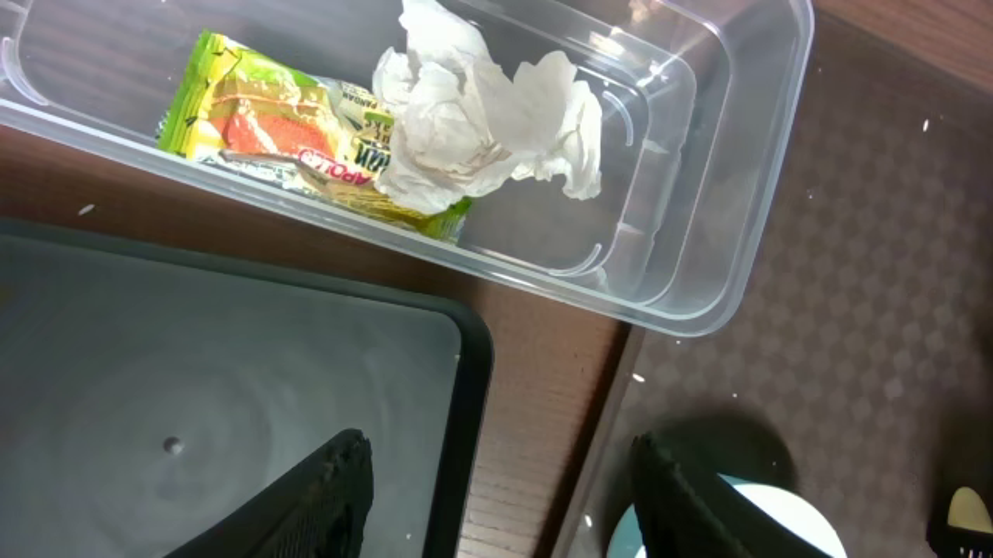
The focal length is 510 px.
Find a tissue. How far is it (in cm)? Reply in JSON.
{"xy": [487, 129], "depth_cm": 19.4}
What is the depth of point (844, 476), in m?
0.292
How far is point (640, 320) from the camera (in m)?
0.173
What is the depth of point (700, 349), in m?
0.277
